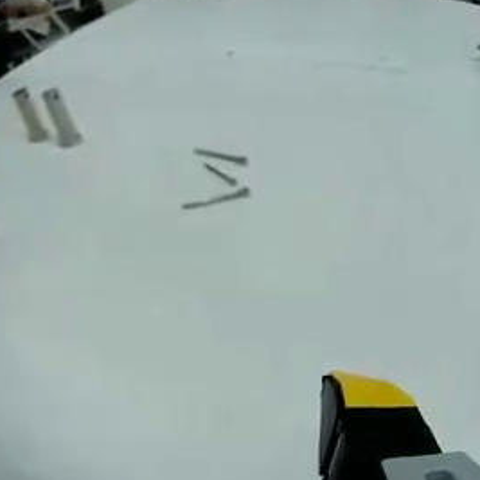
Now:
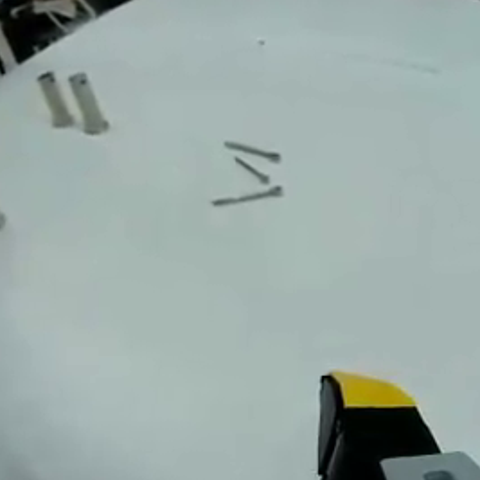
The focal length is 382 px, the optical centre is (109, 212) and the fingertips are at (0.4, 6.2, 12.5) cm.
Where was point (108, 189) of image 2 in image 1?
[83, 199]
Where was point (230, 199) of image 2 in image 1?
[199, 202]
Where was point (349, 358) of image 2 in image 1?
[336, 360]
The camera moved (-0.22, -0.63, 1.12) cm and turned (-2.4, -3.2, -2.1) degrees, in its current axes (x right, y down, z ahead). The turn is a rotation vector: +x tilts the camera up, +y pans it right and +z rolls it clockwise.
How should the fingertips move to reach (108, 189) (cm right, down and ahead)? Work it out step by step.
In image 1: (83, 199)
Lens distortion: small
Corrected for the turn = (83, 199) rotated by (2.4, 3.2, 2.1) degrees = (105, 182)
Parallax in y = 182 - 189 = -7 px, too small to triangulate
Depth by eye ≈ 32.3 cm
Right of the camera = (x - centre x) × depth / focal length = (108 - 109) × 32.3 / 382 = -0.1 cm
Down from the camera = (y - centre y) × depth / focal length = (189 - 212) × 32.3 / 382 = -1.9 cm
Offset = (right, down, depth) - fingertips = (-0.1, -1.9, 32.3) - (0.4, 6.2, 12.5) = (-0.5, -8.1, 19.8) cm
Between the fingers? no
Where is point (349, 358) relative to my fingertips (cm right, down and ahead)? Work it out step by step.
In image 1: (336, 360)
Lens distortion: too large to triangulate
Depth by eye ≈ 15.6 cm
Right of the camera ≈ 12.2 cm
Down from the camera ≈ 7.4 cm
Offset = (right, down, depth) - fingertips = (12.2, 7.4, 15.6) - (0.4, 6.2, 12.5) = (11.8, 1.2, 3.1) cm
Between the fingers? no
